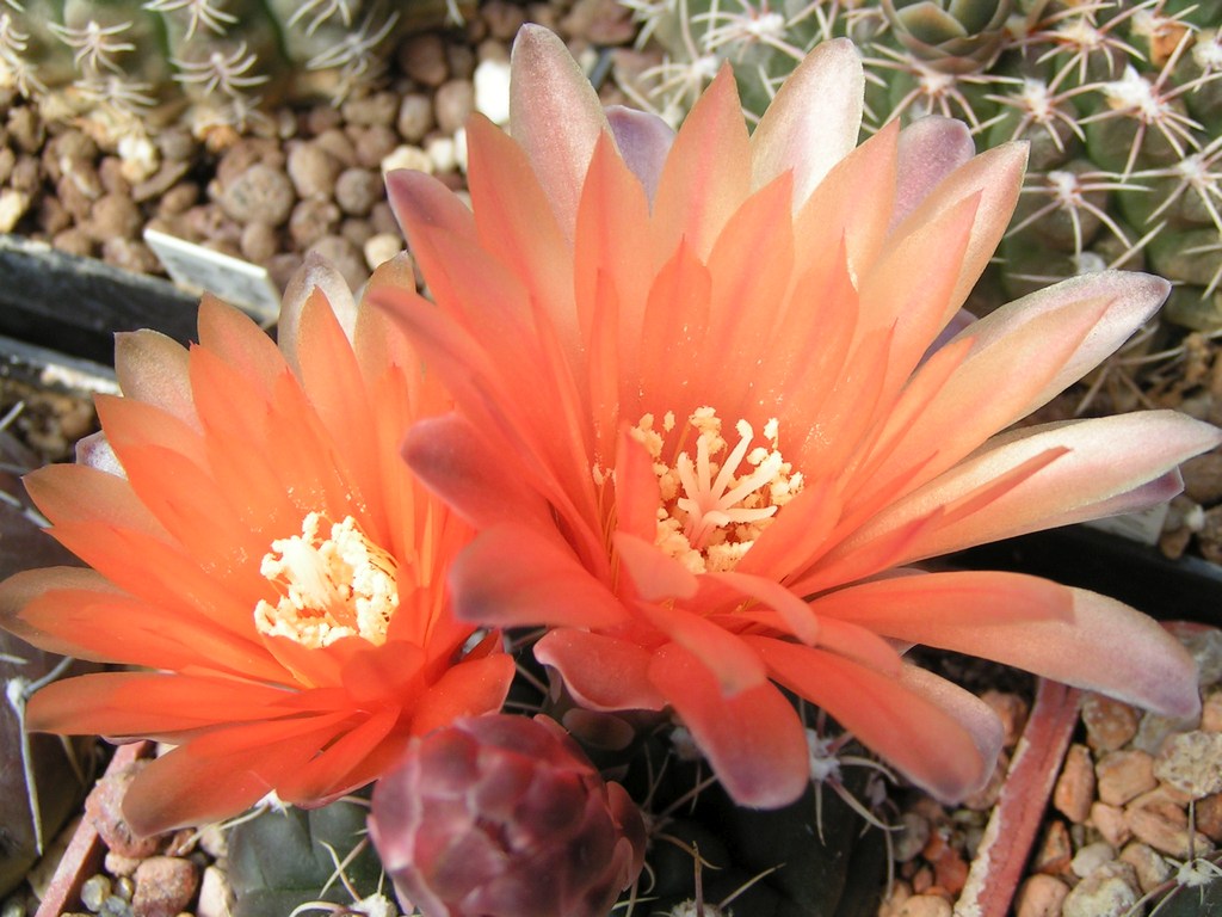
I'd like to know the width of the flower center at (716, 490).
approx. 0.5 in
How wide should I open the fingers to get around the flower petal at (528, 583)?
approx. 0.2 in
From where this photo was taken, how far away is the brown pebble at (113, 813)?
approx. 6.5 in
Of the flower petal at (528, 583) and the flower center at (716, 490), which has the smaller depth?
the flower petal
